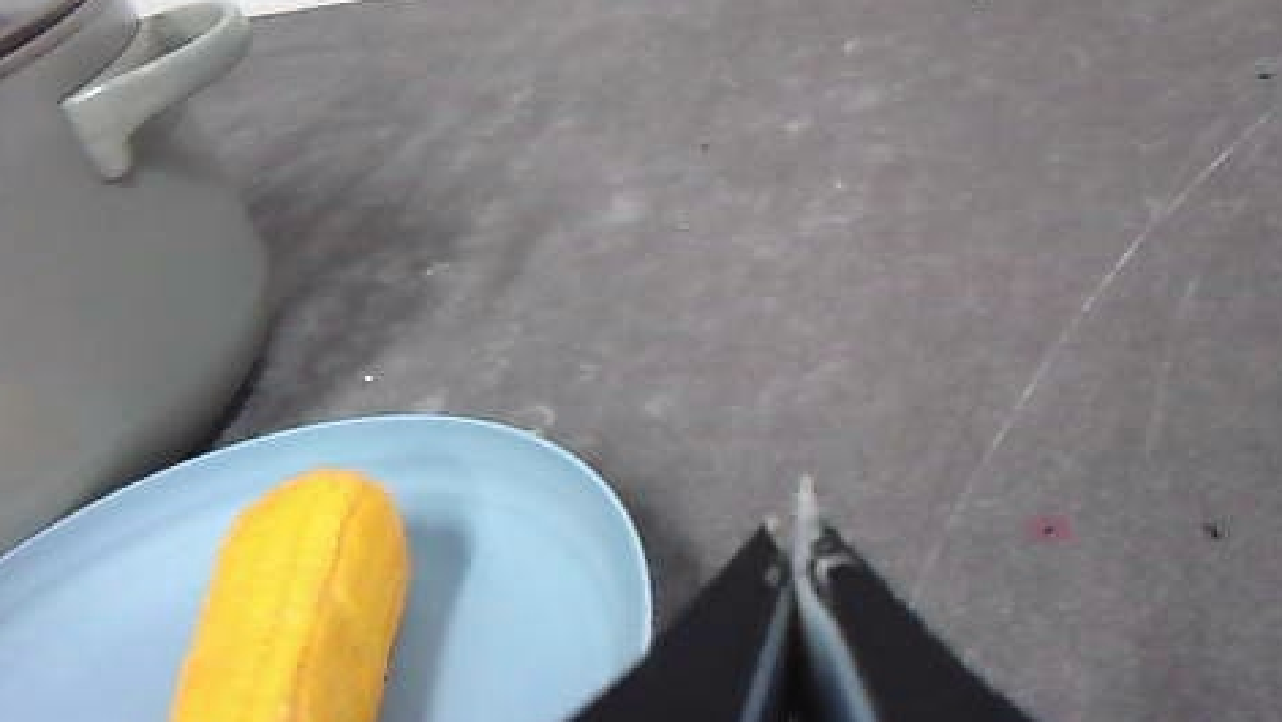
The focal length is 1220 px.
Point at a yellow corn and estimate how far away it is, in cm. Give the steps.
Location: (300, 617)
Opposite edges: (199, 624), (384, 670)
Size in pixels = √((384 - 199)² + (670 - 624)²) = 191 px
True size ≈ 4.0 cm
Depth = focal length · true size / size in pixels = 1220 · 4.0 / 191 = 25.5 cm
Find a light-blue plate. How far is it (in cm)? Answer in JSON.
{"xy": [47, 660], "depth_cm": 31.3}
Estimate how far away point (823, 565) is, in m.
0.115
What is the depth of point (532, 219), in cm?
49.9
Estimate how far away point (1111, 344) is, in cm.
35.6
